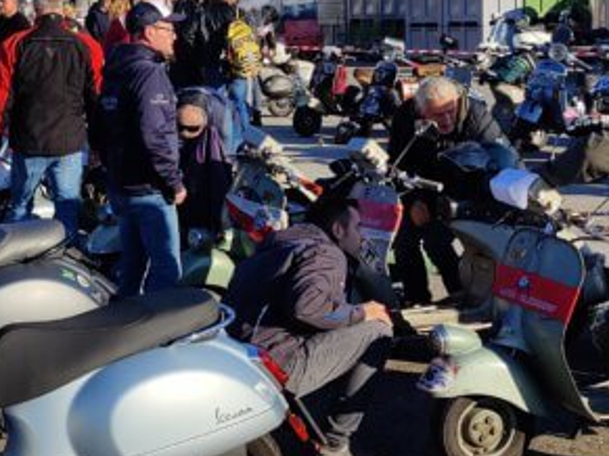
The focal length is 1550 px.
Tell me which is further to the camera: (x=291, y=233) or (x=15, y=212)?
(x=15, y=212)

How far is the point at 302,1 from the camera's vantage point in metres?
33.7

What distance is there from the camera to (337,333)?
5.66 meters

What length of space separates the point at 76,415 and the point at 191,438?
0.36m

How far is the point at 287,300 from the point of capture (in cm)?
564

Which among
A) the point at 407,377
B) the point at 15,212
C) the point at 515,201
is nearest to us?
the point at 515,201

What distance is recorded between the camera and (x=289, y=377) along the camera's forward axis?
557 cm

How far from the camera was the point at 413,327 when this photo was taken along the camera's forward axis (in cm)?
643

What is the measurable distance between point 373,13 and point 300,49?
3255 millimetres

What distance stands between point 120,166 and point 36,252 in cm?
165

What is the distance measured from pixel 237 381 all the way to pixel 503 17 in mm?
14852

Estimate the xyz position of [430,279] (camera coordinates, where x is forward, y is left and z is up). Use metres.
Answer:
(8.63, -0.66, -0.28)

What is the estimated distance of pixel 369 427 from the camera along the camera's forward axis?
21.4 ft

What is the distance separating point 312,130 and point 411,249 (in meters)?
9.43

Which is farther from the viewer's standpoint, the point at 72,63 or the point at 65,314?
the point at 72,63

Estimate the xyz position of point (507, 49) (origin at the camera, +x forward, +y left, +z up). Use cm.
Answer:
(1704, -210, 189)

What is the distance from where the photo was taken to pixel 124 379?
15.1 ft

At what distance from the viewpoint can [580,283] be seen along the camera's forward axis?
19.3 ft

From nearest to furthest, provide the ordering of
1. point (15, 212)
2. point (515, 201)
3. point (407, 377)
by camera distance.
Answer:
point (515, 201) < point (407, 377) < point (15, 212)

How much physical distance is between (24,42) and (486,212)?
2.99 m

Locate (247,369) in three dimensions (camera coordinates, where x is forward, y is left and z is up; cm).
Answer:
(486, 18, -44)

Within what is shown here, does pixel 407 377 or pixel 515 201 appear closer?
pixel 515 201

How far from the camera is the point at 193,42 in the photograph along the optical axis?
1270 centimetres
